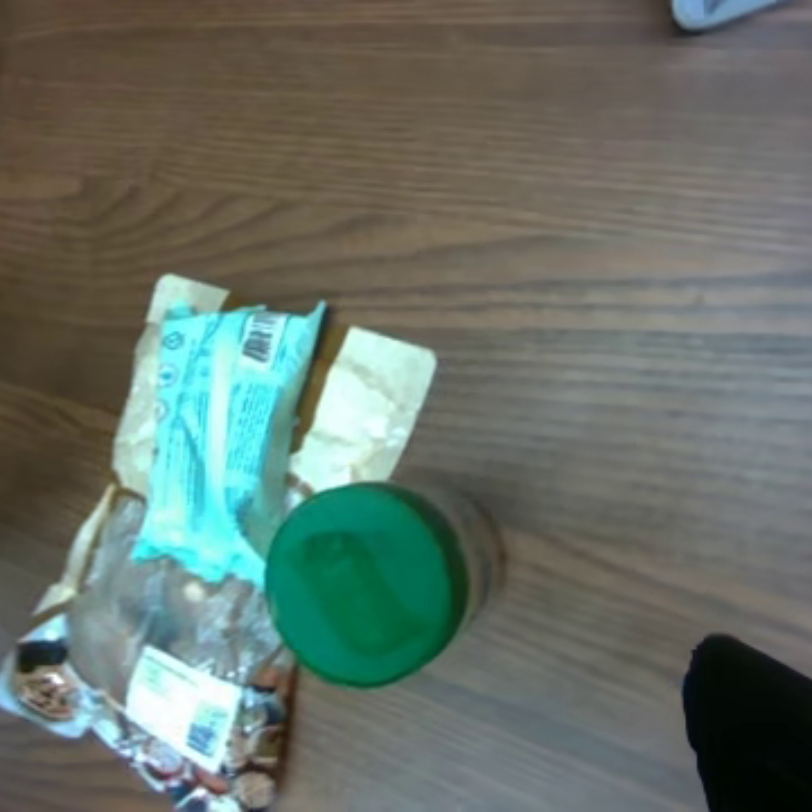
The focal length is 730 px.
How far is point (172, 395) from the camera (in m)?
0.327
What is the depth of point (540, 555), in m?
0.297
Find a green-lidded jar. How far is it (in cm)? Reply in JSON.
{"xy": [384, 562], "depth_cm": 23.5}
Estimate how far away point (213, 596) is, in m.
0.315
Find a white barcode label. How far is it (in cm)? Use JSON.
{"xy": [186, 700], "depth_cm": 31.2}
